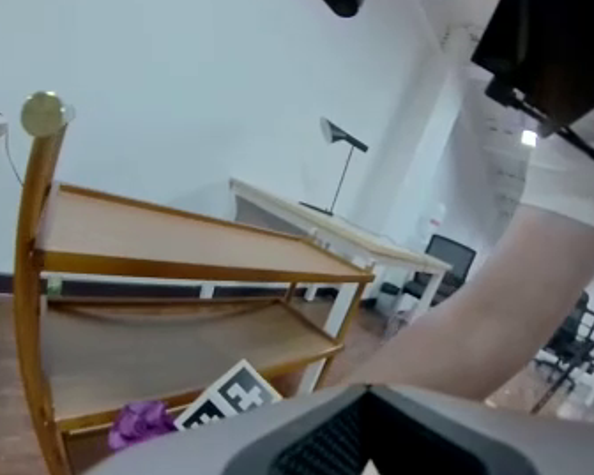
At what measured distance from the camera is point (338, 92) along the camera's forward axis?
5.166 ft

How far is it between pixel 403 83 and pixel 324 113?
88.1cm

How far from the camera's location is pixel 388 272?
234.9 cm

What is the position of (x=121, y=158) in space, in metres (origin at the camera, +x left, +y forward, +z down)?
(0.751, 1.054, -0.340)

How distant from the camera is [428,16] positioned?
1596mm

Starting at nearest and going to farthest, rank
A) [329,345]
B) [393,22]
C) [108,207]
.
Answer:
[108,207] < [329,345] < [393,22]

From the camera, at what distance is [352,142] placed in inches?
53.06

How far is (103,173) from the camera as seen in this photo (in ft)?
3.39

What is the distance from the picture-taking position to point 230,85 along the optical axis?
120.7 cm

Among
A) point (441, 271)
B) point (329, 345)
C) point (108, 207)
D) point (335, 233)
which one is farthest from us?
point (441, 271)

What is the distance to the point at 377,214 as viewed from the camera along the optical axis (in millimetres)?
2066

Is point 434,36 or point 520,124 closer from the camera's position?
point 434,36

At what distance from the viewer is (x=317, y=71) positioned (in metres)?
1.43

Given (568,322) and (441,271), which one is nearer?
(441,271)

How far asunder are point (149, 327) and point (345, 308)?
561mm

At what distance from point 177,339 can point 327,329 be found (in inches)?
19.56

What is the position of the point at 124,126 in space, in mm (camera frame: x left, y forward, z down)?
(723, 1016, -463)

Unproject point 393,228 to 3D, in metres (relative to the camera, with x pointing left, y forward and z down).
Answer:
(-0.792, 2.110, -0.081)

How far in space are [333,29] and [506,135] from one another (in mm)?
3132

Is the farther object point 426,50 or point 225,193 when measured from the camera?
point 426,50

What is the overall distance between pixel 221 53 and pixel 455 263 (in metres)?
2.23

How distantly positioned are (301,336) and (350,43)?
171.2cm

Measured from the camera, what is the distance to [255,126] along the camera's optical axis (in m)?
1.36
